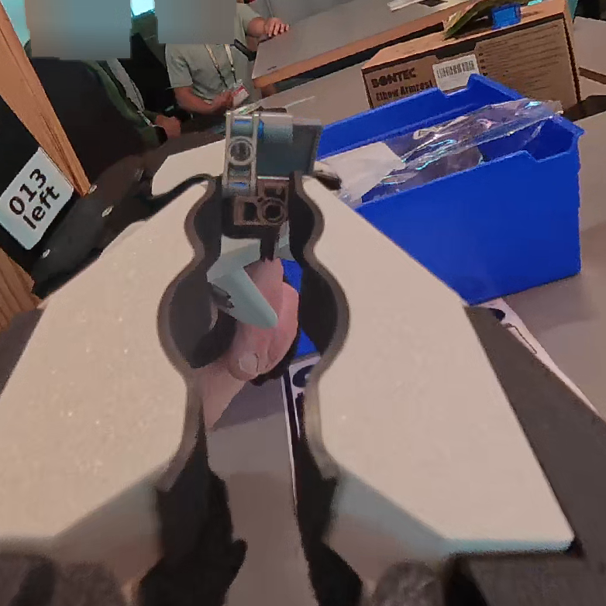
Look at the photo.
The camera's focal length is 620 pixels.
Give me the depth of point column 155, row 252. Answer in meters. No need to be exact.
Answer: 0.10 m
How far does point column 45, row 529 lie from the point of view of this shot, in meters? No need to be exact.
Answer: 0.06 m
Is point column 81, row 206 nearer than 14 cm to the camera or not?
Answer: Nope
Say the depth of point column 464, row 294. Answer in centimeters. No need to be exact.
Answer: 44 cm
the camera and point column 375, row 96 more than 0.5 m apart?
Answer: Yep
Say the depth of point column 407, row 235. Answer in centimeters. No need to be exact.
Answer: 40 cm
